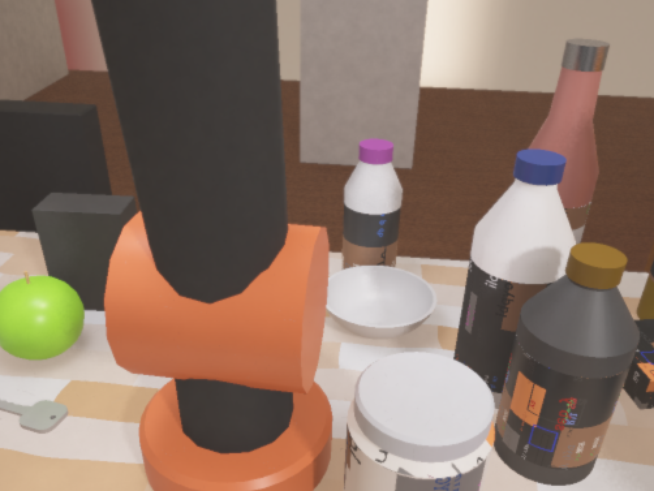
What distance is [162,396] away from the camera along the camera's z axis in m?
0.401

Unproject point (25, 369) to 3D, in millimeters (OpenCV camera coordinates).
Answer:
(-234, 96, 476)

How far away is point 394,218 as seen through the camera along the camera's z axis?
562mm

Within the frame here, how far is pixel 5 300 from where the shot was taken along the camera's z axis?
1.502 ft

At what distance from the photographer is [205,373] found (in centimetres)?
32.1

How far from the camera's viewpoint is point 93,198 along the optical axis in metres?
0.527

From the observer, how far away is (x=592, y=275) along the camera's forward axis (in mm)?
336

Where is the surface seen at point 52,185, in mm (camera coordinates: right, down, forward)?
(-631, -135, 1446)

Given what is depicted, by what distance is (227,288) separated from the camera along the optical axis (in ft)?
0.983

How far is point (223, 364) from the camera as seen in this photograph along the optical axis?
31.4 centimetres

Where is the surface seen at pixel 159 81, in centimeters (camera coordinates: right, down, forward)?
(-6.3, -6.1, 23.9)

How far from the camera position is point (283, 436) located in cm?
37.1
